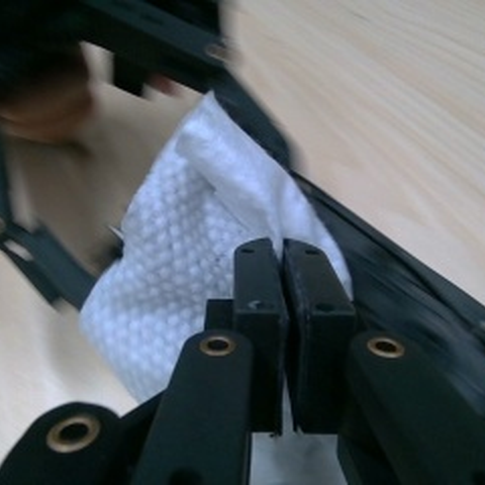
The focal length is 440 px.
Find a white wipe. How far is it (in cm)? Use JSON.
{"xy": [219, 199], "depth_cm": 10.4}
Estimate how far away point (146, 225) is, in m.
0.099
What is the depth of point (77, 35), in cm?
13.7
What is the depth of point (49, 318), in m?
0.163
